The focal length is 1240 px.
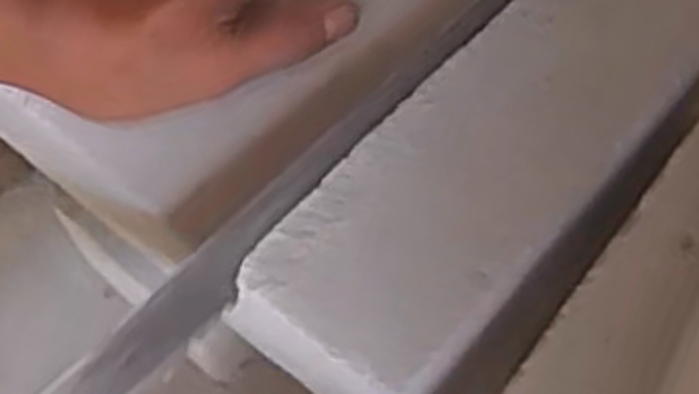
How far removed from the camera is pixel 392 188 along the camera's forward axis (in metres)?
0.437

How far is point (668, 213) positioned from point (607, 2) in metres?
0.085

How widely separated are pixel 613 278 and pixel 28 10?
0.219 m

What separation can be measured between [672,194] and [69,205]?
27.4 cm

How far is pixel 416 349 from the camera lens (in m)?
0.414

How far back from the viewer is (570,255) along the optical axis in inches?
18.40

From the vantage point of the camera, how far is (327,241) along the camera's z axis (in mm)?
433

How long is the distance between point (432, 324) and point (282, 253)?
2.27 inches

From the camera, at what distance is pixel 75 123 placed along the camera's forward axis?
0.457m

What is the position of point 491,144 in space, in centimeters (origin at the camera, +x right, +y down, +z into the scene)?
(5.0, -1.9, 44.2)

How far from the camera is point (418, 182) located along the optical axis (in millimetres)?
437

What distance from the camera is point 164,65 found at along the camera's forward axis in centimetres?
43.8

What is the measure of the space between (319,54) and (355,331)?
110 millimetres

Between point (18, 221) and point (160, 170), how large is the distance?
0.746ft

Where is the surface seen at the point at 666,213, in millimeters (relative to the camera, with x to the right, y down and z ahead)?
(108, 6, 429)

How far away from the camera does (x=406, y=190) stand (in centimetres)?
43.6

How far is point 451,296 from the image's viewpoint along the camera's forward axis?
0.419 metres

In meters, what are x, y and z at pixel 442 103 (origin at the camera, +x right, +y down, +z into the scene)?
(0.033, -0.034, 0.450)
